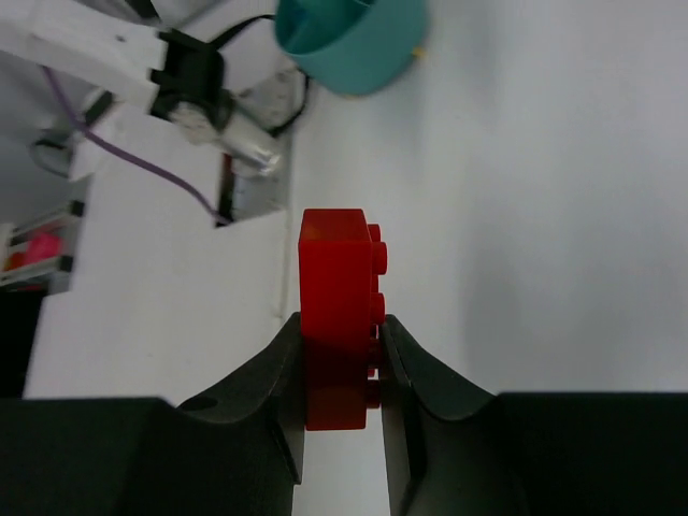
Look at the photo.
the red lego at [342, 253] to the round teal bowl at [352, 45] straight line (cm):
34.6
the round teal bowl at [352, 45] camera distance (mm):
393
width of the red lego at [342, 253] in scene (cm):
2.4
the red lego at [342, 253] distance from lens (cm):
11.1
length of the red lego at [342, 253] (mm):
68
